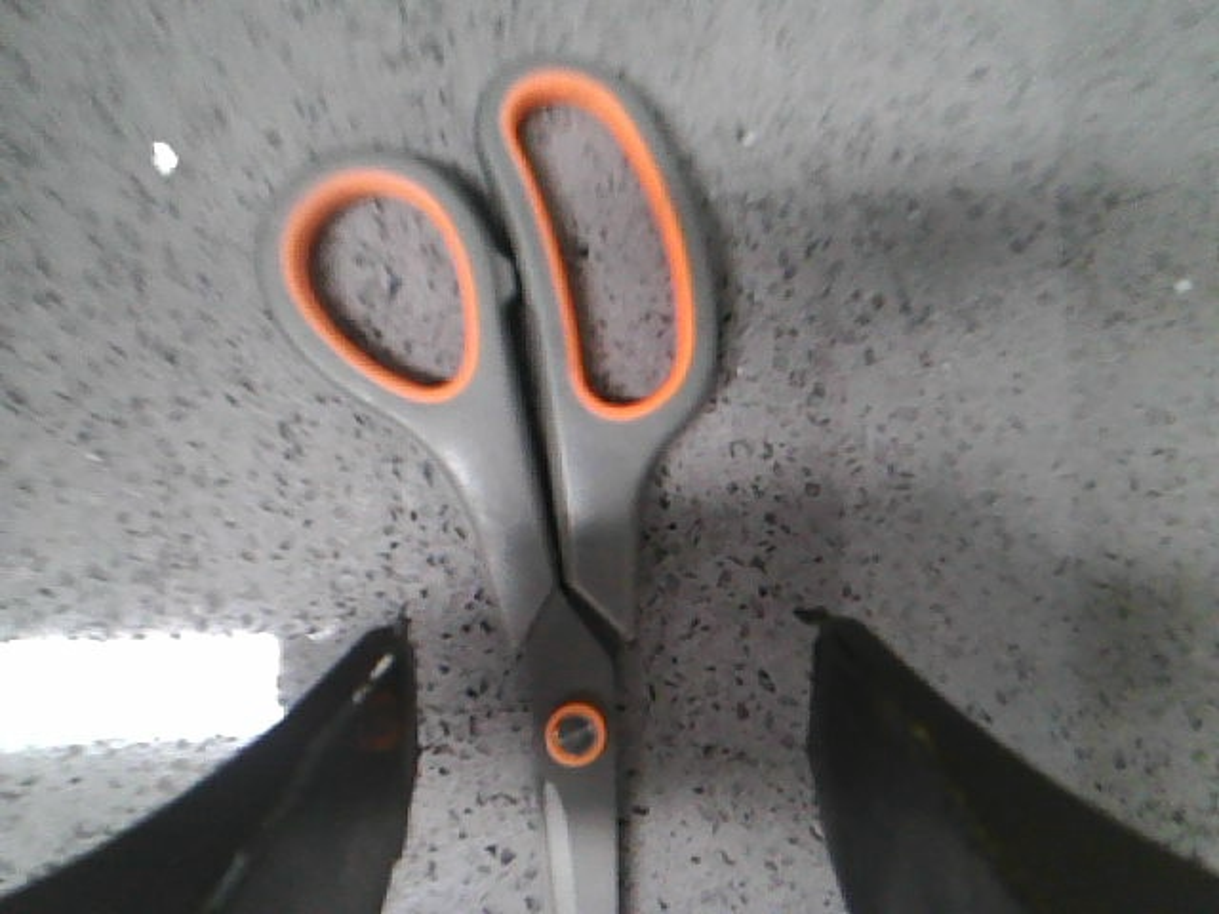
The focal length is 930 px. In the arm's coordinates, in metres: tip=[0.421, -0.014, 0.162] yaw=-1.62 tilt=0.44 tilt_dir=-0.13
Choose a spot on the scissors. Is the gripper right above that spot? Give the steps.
Scissors: at (553, 503)
Where the gripper would land: (608, 635)
Offset right in the picture ≈ -0.009 m
Offset up in the picture ≈ 0.024 m
Picture right, in the arm's axes = (cos(yaw), sin(yaw)) = (cos(-1.62), sin(-1.62)) = (-0.049, -0.999)
Picture up, in the arm's axes = (-sin(yaw), cos(yaw)) = (0.999, -0.049)
Move = offset right × picture right + offset up × picture up = -0.009 × (-0.049, -0.999) + 0.024 × (0.999, -0.049) = (0.024, 0.008) m
Goal = tip + move = (0.421, -0.014) + (0.024, 0.008) = (0.445, -0.006) m
Length of the move = √(0.024² + 0.008²) = 0.025 m
Lined up (within 0.02 m)? 0.025 ≥ 0.02, so no
